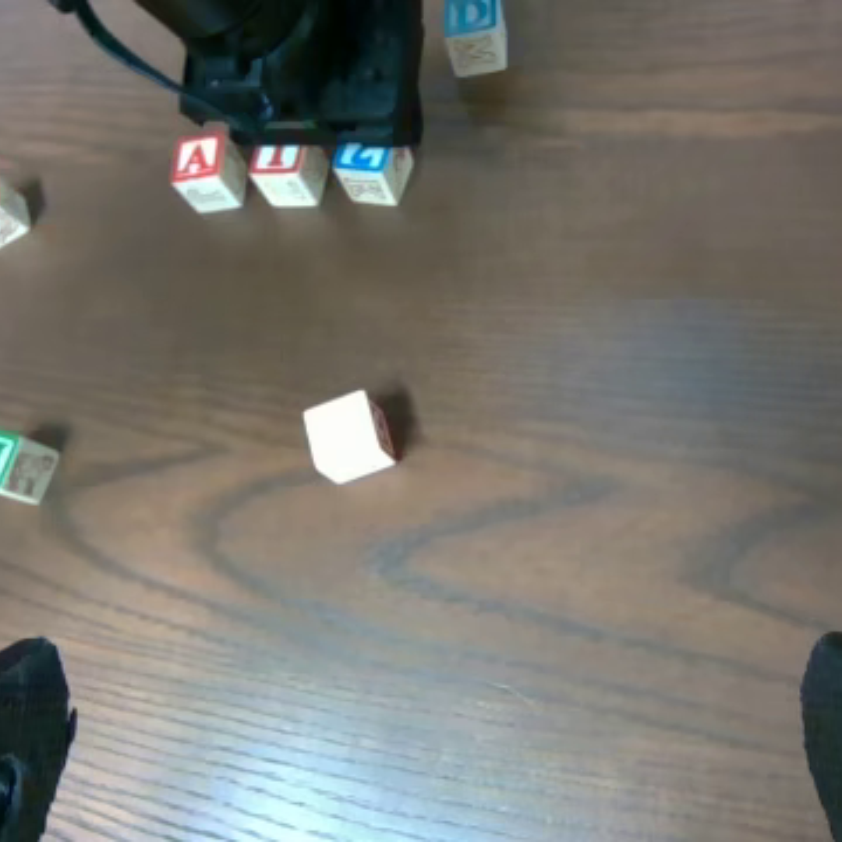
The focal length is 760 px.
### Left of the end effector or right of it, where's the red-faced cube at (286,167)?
Left

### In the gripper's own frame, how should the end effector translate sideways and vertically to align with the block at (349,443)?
3.5 cm to the left / 8.1 cm down

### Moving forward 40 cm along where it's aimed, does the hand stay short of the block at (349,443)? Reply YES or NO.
NO

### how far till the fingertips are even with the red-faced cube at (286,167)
34.8 cm

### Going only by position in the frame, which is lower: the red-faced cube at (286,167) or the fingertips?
The fingertips

